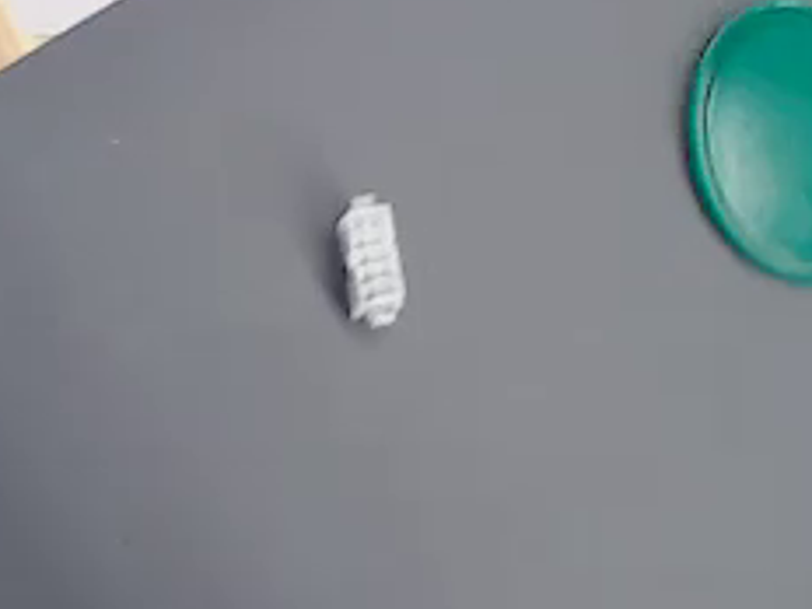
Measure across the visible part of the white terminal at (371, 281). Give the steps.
Actual size: about 3.2 cm
Edges: (361, 194), (378, 329)
Size in pixels = sqrt((378 - 361)^2 + (329 - 194)^2) = 136 px
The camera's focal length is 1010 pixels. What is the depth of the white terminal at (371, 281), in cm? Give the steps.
Depth = focal length * actual size / size in pixels = 1010 * 3.2 / 136 = 23.8 cm
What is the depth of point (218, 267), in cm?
25.2
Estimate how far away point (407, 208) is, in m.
0.259
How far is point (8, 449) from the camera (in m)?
0.238
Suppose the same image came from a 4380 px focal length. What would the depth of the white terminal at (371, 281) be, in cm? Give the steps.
Depth = focal length * actual size / size in pixels = 4380 * 3.2 / 136 = 103.1 cm
